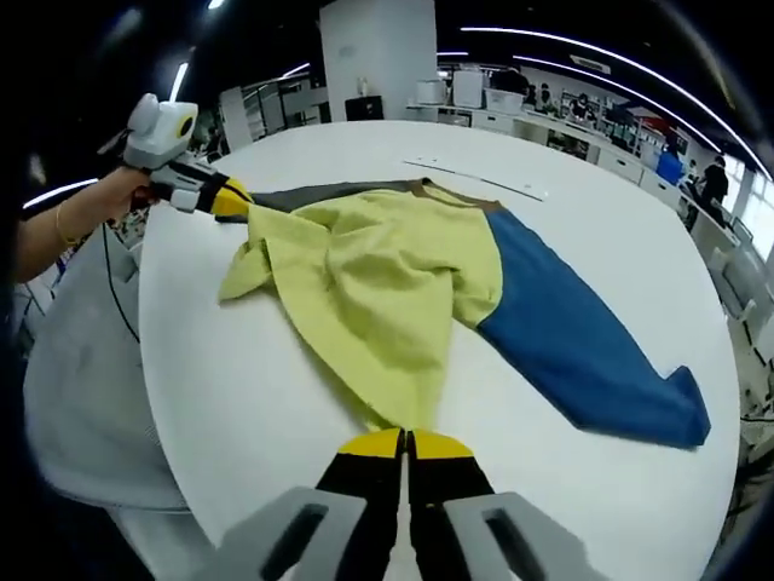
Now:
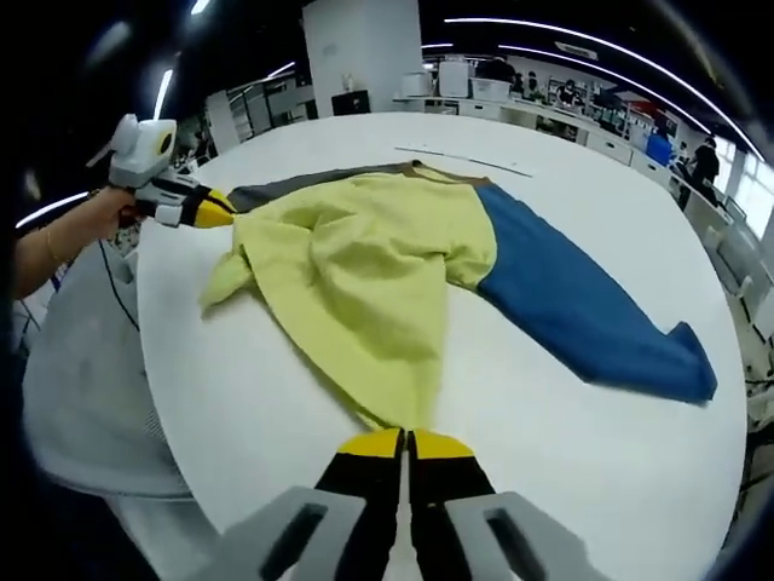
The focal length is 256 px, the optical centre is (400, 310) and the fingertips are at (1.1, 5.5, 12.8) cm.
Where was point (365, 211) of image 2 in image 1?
[378, 225]
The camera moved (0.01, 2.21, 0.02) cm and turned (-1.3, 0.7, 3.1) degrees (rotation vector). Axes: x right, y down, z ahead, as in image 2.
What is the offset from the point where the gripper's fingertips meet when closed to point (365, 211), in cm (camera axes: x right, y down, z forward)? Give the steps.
Same point in image 1: (378, 225)
Lens distortion: too large to triangulate
Estimated depth ≈ 23.9 cm
Right of the camera ≈ -3.4 cm
Down from the camera ≈ -9.9 cm
Offset = (right, down, depth) - fingertips = (-3.4, -9.9, 23.9) - (1.1, 5.5, 12.8) = (-4.5, -15.4, 11.1) cm
Between the fingers? no
